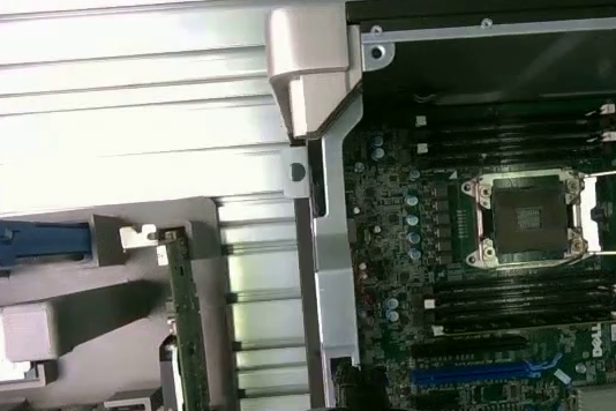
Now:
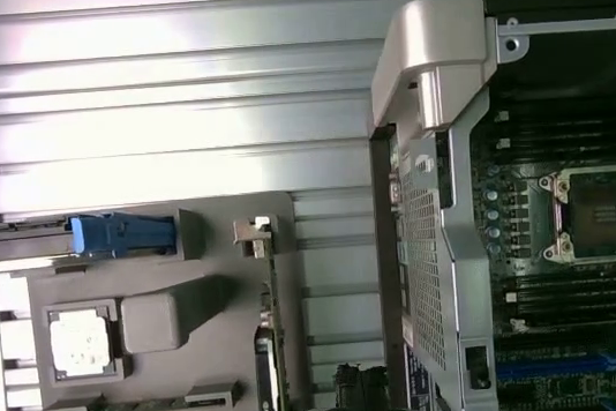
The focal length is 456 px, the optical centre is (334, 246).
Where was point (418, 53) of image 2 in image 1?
[282, 62]
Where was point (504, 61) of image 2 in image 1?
[370, 69]
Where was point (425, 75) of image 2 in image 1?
[292, 83]
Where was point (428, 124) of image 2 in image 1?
[297, 132]
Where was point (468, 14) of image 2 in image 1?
[330, 22]
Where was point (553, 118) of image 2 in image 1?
[475, 123]
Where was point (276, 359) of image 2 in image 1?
[180, 366]
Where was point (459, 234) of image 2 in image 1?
[329, 244]
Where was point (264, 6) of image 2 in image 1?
[188, 11]
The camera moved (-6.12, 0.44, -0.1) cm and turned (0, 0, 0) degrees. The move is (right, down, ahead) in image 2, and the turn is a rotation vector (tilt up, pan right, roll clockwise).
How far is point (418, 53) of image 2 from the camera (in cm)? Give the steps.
Match in image 1: (282, 62)
Lens distortion: small
With the camera's turn undone = (282, 62) rotated by (0, 0, 0) degrees = (282, 62)
Disparity in x = 282 - 418 = -136 px
Pixels from centre = 282 - 334 = -52 px
Depth = (focal length × move right - pixels from centre × move ahead) / disparity = (456 × (-6.12) - (-52) × (-0.1)) / (-136) = (-2790.72 - 5.2) / (-136) = -2795.92 / (-136) = 20.6 cm
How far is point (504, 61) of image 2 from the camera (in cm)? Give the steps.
Match in image 1: (370, 69)
Lens distortion: small
With the camera's turn undone = (370, 69) rotated by (0, 0, 0) degrees = (370, 69)
Disparity in x = 370 - 504 = -134 px
Pixels from centre = 370 - 334 = 36 px
Depth = (focal length × move right - pixels from centre × move ahead) / disparity = (456 × (-6.12) - 36 × (-0.1)) / (-134) = (-2790.72 - (-3.6)) / (-134) = -2787.12 / (-134) = 20.8 cm
